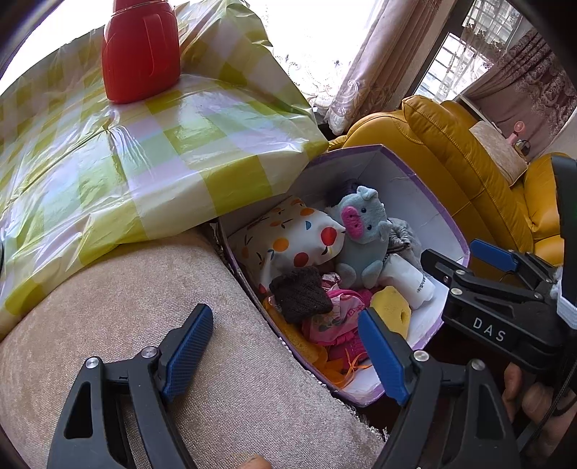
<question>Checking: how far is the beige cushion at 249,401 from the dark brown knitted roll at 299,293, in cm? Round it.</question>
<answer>12</answer>
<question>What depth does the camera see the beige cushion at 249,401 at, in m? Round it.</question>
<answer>0.08</answer>
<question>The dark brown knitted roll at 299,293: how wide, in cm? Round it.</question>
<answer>4</answer>
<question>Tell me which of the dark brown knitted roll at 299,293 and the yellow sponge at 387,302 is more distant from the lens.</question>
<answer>yellow sponge</answer>
